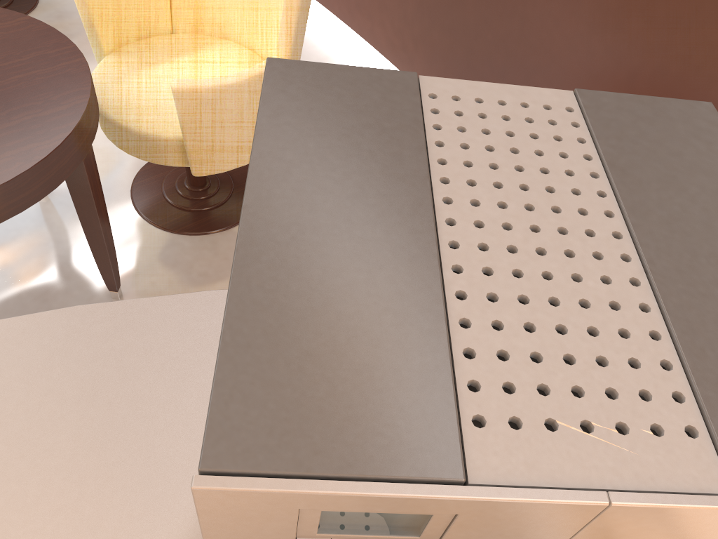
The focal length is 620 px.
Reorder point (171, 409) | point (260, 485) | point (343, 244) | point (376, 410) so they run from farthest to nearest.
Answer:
1. point (171, 409)
2. point (343, 244)
3. point (376, 410)
4. point (260, 485)

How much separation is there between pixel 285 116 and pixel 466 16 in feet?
7.38

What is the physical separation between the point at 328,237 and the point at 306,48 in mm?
2980

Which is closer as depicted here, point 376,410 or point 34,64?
point 376,410

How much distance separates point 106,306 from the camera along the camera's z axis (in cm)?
63

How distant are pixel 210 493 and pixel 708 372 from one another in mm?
191

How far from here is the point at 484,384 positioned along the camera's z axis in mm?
230

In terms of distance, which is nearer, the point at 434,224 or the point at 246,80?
the point at 434,224

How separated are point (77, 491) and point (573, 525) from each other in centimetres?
44

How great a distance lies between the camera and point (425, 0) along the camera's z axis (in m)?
2.51

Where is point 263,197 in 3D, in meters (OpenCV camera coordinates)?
(-0.04, -0.03, 0.28)

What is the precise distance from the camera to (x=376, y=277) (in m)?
0.25

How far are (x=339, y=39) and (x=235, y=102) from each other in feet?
5.31

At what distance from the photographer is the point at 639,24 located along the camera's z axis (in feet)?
5.59

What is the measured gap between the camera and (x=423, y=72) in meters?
2.68

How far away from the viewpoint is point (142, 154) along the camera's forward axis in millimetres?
1855

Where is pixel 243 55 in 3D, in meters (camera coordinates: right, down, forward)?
(-0.39, -0.73, 2.10)

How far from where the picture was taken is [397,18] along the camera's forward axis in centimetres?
271

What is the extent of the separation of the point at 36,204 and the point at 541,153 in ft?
7.31

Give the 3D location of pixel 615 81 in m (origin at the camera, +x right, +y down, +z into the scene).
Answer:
(0.75, -0.55, 1.83)

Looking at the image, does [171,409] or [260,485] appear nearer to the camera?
[260,485]

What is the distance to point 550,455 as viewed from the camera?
0.21 m

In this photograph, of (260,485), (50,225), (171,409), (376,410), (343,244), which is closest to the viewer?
(260,485)
